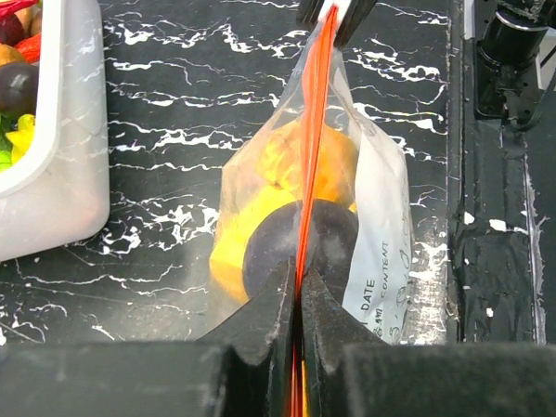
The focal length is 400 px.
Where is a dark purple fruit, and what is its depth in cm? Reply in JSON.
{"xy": [14, 78], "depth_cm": 38.7}
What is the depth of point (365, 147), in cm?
16.7
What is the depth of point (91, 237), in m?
0.42
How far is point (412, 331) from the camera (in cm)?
35.9
